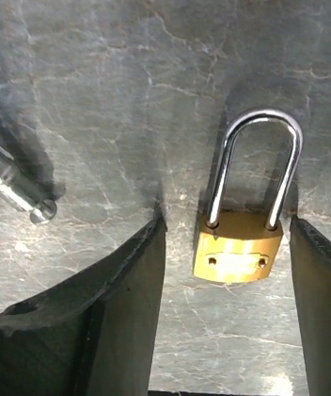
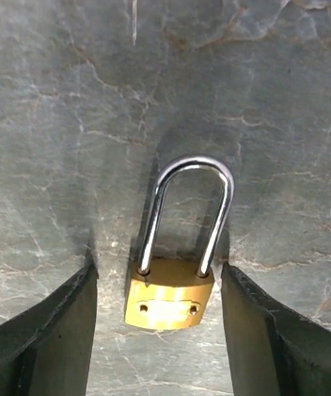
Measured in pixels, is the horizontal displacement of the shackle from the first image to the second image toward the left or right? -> left
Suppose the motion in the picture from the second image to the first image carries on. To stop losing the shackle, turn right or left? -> right
